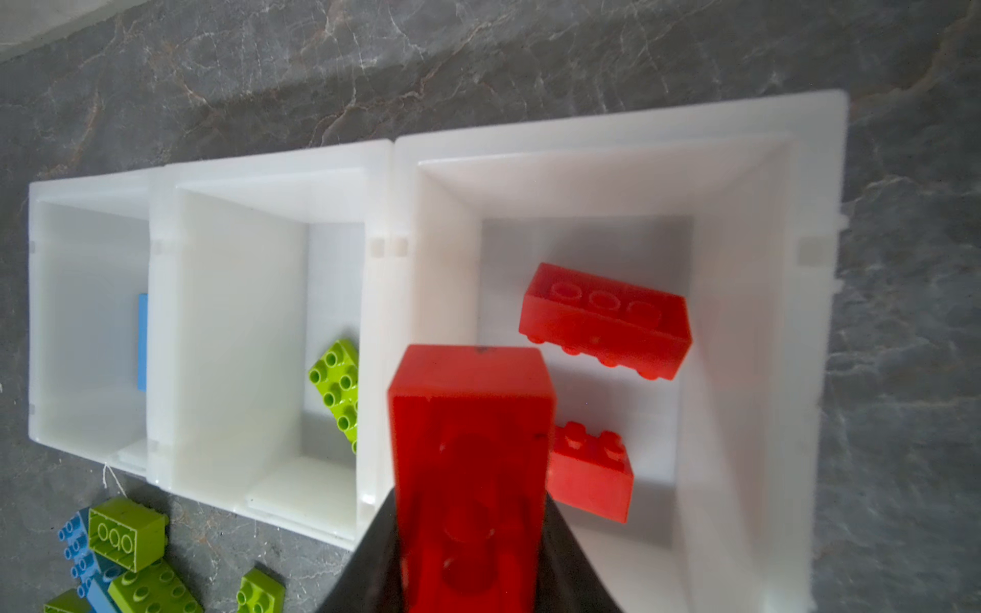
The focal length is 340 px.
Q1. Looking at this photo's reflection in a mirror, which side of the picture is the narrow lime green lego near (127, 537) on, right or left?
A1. right

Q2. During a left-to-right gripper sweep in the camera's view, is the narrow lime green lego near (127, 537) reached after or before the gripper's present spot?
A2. before

